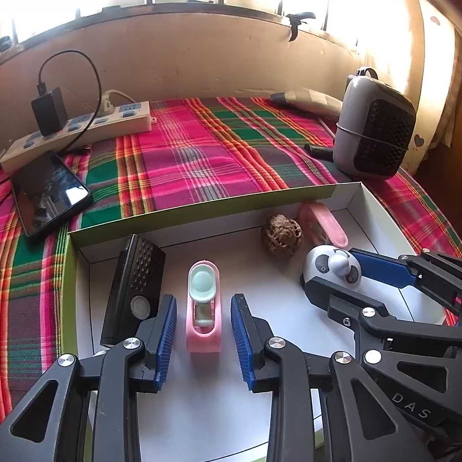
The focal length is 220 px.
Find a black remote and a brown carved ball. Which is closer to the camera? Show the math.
Black remote: pixel (132, 288), depth ~ 11.0 cm
Brown carved ball: pixel (281, 235), depth ~ 13.4 cm
Compare the depths: 11.0 < 13.4
Answer: black remote
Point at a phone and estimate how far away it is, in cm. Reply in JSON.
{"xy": [48, 190], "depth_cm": 18.5}
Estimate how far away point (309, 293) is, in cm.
12.5
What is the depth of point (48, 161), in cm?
21.9
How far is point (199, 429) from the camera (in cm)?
8.8
